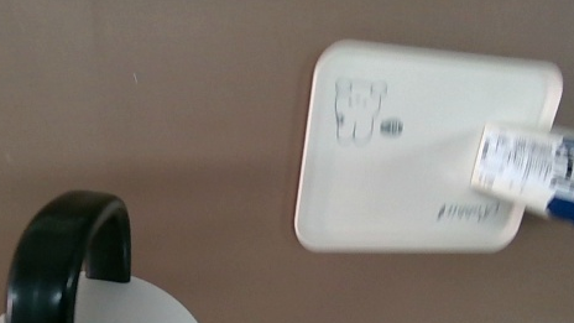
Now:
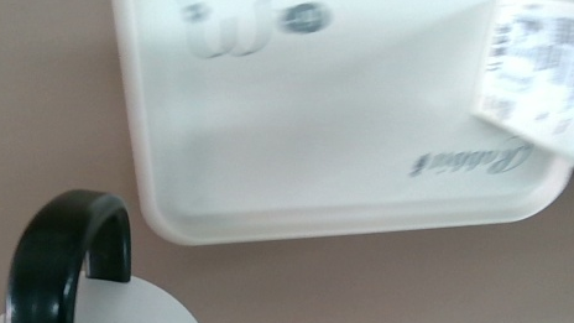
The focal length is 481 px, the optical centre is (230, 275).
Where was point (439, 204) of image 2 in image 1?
[450, 237]
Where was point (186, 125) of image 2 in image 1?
[323, 177]
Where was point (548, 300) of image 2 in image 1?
[510, 307]
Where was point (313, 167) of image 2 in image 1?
[385, 208]
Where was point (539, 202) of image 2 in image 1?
[505, 237]
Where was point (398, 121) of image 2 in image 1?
[432, 185]
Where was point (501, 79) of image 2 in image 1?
[487, 166]
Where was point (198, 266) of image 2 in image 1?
[311, 266]
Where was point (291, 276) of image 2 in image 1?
[363, 278]
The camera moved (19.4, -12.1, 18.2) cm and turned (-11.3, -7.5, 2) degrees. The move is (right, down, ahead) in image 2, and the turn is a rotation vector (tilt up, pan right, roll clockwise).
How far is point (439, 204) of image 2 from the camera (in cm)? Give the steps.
Match in image 1: (450, 237)
Lens distortion: small
Corrected for the turn = (450, 237) rotated by (11.3, 7.5, -2) degrees = (539, 122)
Parallax in x = 539 - 439 = 100 px
Pixels from centre = 539 - 230 = 309 px
Depth = (focal length * move right - pixels from centre * move ahead) / parallax = (481 * 19.4 - 309 * 18.2) / 100 = (9331.4 - 5623.8) / 100 = 3707.6 / 100 = 37.1 cm
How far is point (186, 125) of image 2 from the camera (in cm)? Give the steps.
Match in image 1: (323, 177)
Lens distortion: small
Corrected for the turn = (323, 177) rotated by (11.3, 7.5, -2) degrees = (393, 62)
Parallax in x = 393 - 186 = 207 px
Pixels from centre = 393 - 230 = 163 px
Depth = (focal length * move right - pixels from centre * move ahead) / parallax = (481 * 19.4 - 163 * 18.2) / 207 = (9331.4 - 2966.6) / 207 = 6364.8 / 207 = 30.7 cm
